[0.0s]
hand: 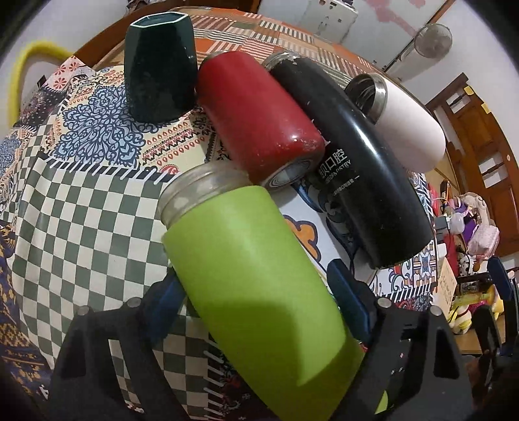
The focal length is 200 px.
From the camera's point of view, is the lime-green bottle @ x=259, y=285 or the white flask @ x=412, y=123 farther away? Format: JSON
{"value": "white flask"}
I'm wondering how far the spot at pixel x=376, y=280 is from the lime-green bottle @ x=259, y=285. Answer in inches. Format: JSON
{"value_in": 5.4}
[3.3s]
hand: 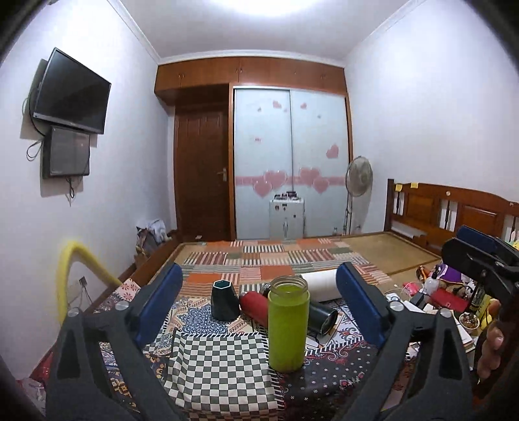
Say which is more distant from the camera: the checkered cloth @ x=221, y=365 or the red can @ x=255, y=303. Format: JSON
{"value": "red can"}
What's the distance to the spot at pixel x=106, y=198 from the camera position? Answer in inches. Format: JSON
{"value_in": 49.9}
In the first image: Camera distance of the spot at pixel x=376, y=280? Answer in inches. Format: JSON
{"value_in": 5.9}
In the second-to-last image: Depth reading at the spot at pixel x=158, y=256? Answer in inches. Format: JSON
{"value_in": 4.5}
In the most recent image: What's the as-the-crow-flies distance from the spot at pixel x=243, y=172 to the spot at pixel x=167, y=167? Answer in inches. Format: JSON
{"value_in": 51.8}
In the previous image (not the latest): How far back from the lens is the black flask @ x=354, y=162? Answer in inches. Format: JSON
{"value_in": 4.7}
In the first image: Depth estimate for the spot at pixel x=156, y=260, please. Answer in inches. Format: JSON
{"value_in": 4.4}
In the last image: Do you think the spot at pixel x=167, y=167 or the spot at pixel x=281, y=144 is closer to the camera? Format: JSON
{"value": "spot at pixel x=281, y=144"}
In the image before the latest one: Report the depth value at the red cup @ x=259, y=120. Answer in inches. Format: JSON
{"value_in": 4.1}
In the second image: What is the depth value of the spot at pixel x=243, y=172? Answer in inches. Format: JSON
{"value_in": 90.9}
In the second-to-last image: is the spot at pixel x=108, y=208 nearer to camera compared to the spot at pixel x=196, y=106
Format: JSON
{"value": true}
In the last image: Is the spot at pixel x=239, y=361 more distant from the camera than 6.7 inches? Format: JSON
{"value": true}
